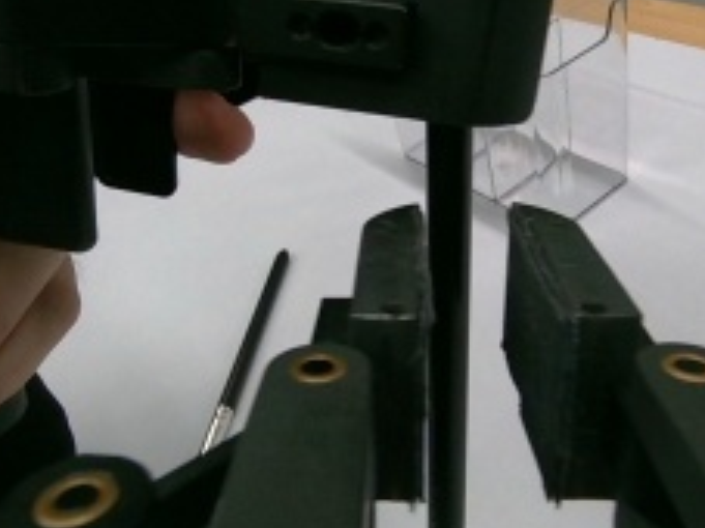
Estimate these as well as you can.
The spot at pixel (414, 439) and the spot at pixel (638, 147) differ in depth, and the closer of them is the spot at pixel (414, 439).
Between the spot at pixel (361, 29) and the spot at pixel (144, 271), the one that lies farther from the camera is the spot at pixel (144, 271).
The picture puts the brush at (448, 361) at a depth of 0.10 meters.
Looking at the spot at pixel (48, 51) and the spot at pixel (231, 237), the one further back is the spot at pixel (231, 237).
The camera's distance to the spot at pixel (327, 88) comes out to 0.10 meters.
